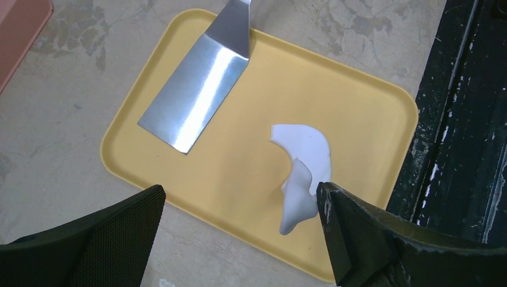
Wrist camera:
To get my fingers lined up with the yellow tray near (296, 88), which way and how far do I move sideways?
About 5.4 centimetres to the right.
